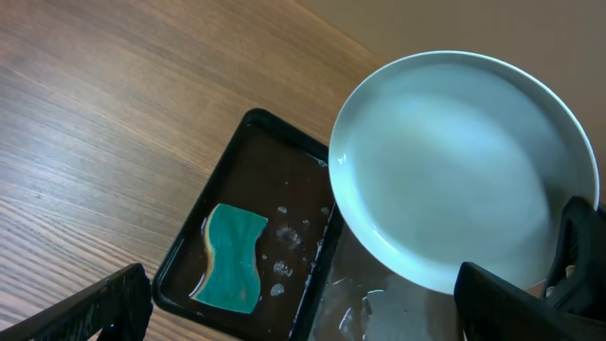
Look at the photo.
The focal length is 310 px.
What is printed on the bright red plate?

The plate is not bright red but a plain pale colour, and no print can be seen on it.

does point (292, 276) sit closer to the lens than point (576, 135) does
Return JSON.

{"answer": false}

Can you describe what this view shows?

A pale round plate is tilted up above a wooden surface, close to a black gripper finger on the right. To its left is a black-rimmed tray or sink-like container with a green sponge-like piece in it and some wet-looking spots. Another dark gripper part shows at the lower left.

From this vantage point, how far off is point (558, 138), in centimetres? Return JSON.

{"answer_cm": 17.7}

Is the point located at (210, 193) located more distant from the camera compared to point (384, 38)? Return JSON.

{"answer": false}

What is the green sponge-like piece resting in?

The black-rimmed container

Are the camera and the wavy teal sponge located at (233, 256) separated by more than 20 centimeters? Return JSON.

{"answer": true}

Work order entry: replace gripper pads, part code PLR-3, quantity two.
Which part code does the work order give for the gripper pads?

The work order gives the part code PLR-3.

